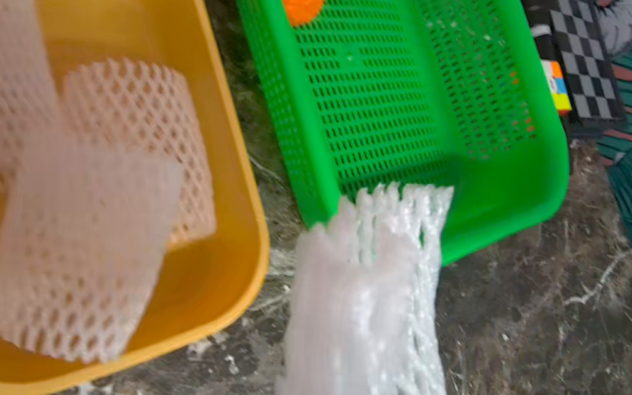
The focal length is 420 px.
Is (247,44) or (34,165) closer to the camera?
(34,165)

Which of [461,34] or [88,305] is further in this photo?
[461,34]

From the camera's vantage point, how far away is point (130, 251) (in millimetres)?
201

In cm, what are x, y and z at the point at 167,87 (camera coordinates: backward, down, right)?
(-26.7, -6.1, -8.8)

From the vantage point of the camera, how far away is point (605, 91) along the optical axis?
0.57 metres

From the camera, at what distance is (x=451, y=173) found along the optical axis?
1.416 ft

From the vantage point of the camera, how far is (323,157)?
0.807 ft

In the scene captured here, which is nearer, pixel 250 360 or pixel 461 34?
pixel 250 360

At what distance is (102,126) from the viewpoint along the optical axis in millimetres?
245

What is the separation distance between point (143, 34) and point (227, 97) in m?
0.10

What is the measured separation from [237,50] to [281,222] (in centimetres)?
13.5

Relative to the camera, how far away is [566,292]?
485 mm

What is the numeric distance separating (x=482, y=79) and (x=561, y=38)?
0.22 meters

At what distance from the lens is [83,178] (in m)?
0.20

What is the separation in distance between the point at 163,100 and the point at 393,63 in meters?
0.25

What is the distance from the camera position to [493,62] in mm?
409

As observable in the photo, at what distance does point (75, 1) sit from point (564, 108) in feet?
1.55

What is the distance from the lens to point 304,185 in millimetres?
305

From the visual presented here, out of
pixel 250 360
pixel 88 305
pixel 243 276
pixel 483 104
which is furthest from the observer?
pixel 483 104

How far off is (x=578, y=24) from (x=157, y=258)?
0.63 m

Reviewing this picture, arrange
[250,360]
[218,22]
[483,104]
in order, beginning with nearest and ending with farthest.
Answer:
[250,360]
[218,22]
[483,104]

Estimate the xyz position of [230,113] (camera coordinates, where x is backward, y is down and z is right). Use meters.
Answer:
(-0.261, -0.046, -0.051)

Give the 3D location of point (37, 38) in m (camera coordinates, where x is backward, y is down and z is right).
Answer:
(-0.254, -0.082, -0.155)
